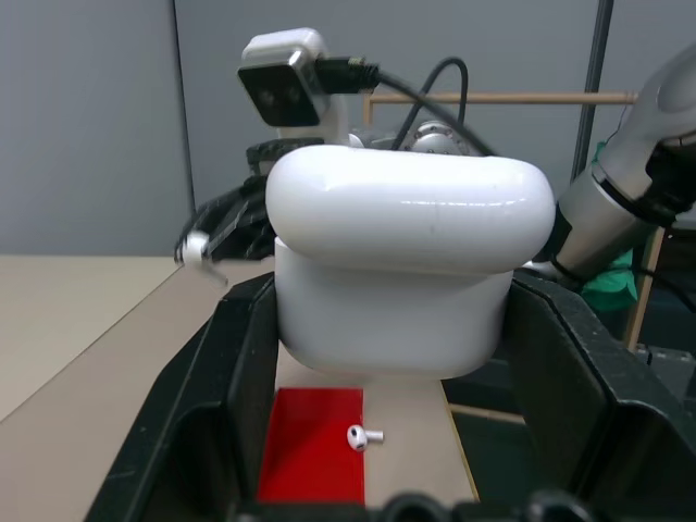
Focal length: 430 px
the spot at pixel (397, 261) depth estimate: 77 mm
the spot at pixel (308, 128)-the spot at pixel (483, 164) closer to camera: the spot at pixel (483, 164)
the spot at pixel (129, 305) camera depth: 589 mm
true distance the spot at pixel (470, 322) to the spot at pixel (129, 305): 601 mm
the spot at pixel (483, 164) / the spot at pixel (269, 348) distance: 54 mm
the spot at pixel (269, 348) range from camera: 87 mm
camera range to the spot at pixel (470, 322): 87 mm
